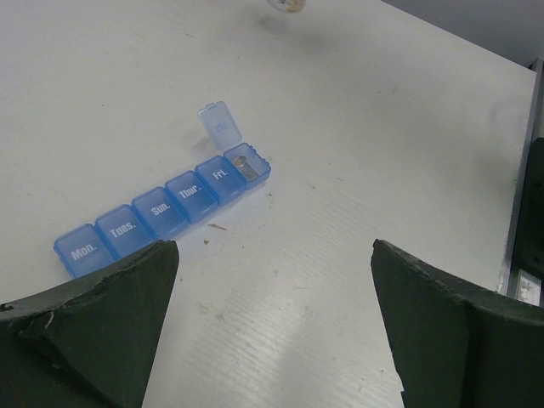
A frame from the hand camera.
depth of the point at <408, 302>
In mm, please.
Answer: Approximately 106mm.
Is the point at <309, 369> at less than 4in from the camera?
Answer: No
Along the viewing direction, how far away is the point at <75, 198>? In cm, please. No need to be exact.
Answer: Its depth is about 27cm.
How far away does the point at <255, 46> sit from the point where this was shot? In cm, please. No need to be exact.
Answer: The camera is 41cm from the point at <255, 46>.
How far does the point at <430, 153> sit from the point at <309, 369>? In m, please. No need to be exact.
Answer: They're about 0.26m apart.
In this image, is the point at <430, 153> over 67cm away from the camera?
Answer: No
